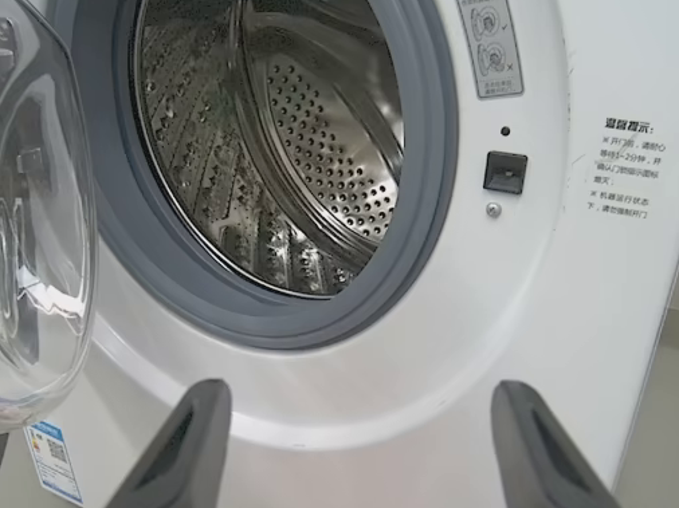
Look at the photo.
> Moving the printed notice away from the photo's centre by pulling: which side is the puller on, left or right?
Right.
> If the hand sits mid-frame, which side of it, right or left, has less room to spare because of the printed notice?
Right.
